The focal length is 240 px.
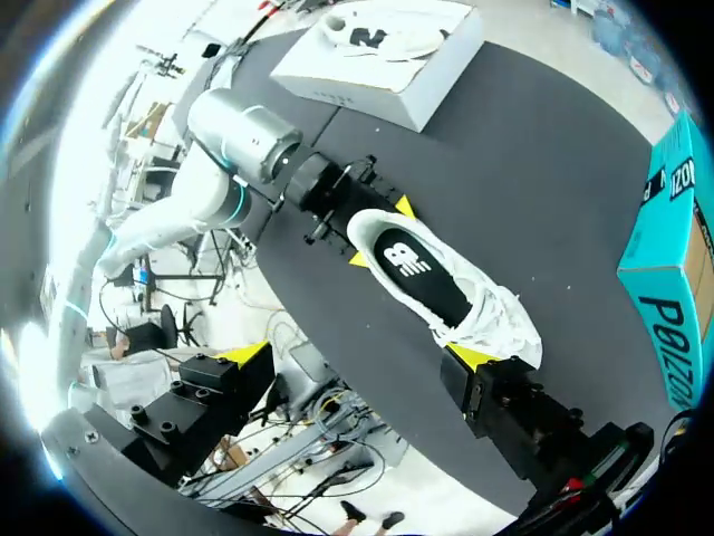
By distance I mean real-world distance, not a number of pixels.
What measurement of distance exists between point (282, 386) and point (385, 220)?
3.658 ft

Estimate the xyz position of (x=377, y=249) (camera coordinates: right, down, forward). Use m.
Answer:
(0.025, -0.018, 0.314)

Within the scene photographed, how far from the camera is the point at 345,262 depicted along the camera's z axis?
0.388 meters

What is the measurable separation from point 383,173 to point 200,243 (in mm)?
1768

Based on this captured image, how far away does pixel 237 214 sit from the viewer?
376 millimetres

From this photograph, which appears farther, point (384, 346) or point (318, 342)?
point (318, 342)

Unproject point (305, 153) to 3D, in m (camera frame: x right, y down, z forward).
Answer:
(-0.064, -0.131, 0.256)

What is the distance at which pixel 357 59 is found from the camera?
0.394 m

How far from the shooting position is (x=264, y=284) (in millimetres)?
1626

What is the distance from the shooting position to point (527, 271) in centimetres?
25.5

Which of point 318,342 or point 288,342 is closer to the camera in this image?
point 318,342

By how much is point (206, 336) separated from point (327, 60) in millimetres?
2684

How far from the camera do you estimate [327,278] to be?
40.4cm

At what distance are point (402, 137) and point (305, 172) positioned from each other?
0.207m

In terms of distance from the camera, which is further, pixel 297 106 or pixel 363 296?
pixel 297 106

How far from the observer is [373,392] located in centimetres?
35.2

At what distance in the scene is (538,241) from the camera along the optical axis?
247 millimetres

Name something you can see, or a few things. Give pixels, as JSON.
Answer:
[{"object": "sneaker", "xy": [452, 285]}]
